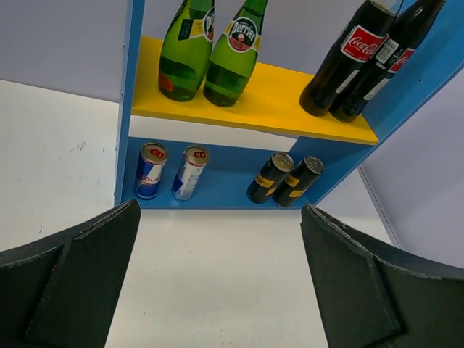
checking depth order, the green bottle at pixel x=187, y=45 or the silver-topped can at pixel x=196, y=161 nearer the camera? Answer: green bottle
Before I do anything, I need to know how wide the dark can at pixel x=280, y=163 is. In m, please. Leave out the unit. Answer: 0.051
Quick check: the silver-topped can at pixel x=196, y=161 wider than 0.07 m? Answer: no
What's the range from the camera to the dark can at pixel x=280, y=163 (m)? Leave out the unit. Answer: 0.613
